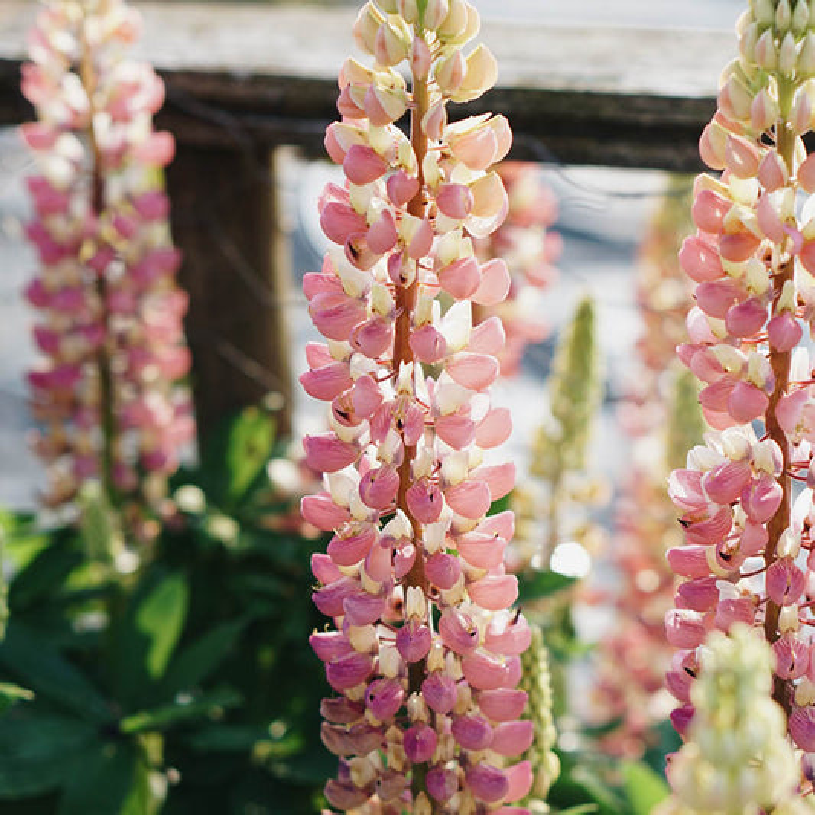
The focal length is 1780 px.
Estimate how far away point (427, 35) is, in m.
0.577
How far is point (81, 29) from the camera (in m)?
0.863
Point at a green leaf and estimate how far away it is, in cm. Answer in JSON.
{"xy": [181, 711], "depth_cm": 74.0}
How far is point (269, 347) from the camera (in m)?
1.056
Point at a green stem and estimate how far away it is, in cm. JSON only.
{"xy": [779, 390], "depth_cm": 56.7}
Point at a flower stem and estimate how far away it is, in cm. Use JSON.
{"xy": [399, 361], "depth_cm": 58.5}
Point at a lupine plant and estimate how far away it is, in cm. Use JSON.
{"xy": [642, 488], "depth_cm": 105.2}
